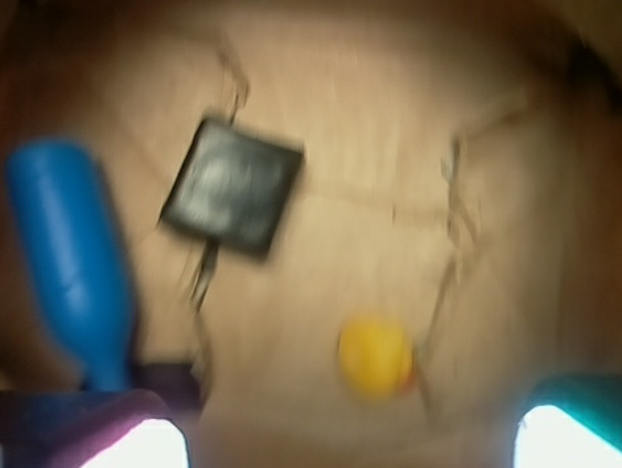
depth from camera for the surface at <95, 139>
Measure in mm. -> 207 mm.
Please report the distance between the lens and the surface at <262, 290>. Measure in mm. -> 207 mm.
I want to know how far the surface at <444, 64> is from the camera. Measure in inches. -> 8.3 in.
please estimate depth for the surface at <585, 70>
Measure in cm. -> 19.3 cm.
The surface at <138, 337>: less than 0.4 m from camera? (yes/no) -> Yes.
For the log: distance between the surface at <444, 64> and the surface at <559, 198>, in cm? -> 8.6 cm.
